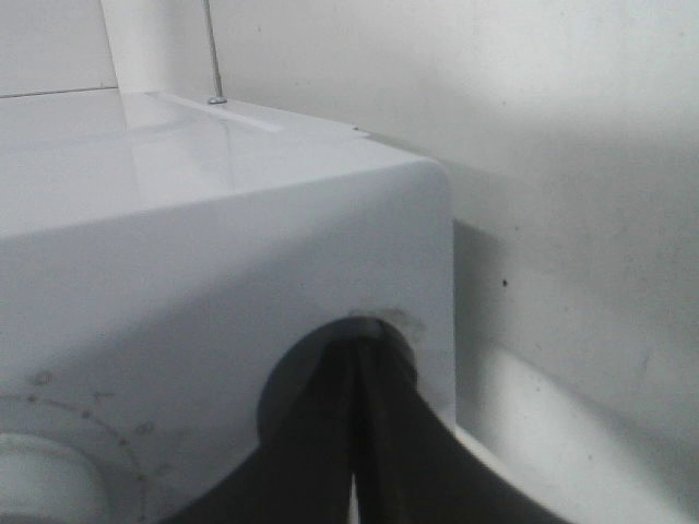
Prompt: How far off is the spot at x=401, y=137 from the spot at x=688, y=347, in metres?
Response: 0.097 m

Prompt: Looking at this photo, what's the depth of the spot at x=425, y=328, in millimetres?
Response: 117 mm

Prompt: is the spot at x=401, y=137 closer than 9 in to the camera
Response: Yes

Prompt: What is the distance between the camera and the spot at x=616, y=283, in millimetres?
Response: 106 mm

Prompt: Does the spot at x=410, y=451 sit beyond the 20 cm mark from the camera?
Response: No

